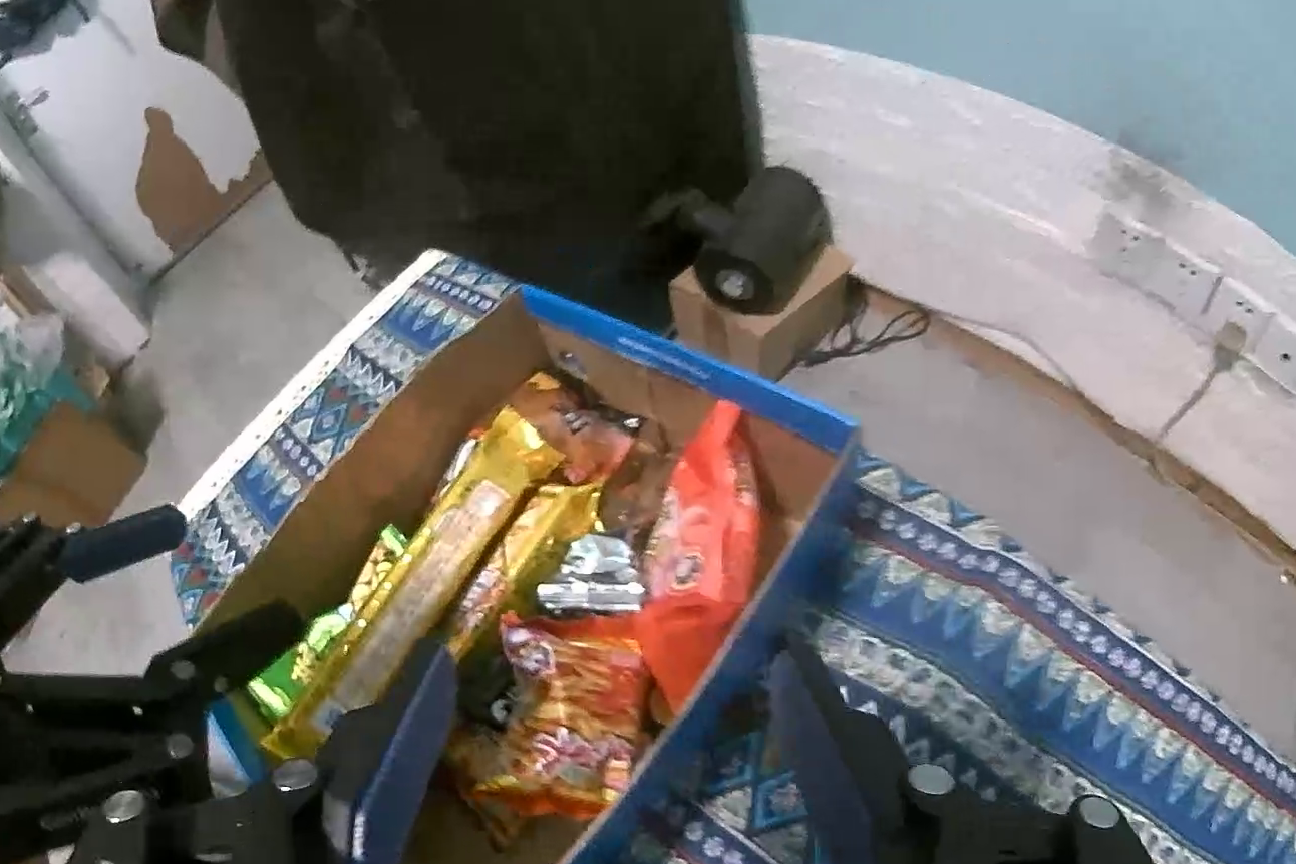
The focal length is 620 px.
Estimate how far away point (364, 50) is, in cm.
39.3
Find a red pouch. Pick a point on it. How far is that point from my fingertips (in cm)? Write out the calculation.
Where the fingertips would meet: pixel (617, 673), depth ≈ 12.9 cm
Red pouch: pixel (699, 560), depth ≈ 27.3 cm
Forward = object depth - fingertip depth = 27.3 - 12.9 = 14.4 cm
Right of the fingertips ≈ 3.8 cm
Down from the fingertips ≈ -1.1 cm
Total distance = sqrt(forward^2 + right^2 + down^2) = sqrt(14.4^2 + 3.8^2 + (-1.1)^2) = 14.9 cm
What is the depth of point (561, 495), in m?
0.307
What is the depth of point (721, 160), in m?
0.744
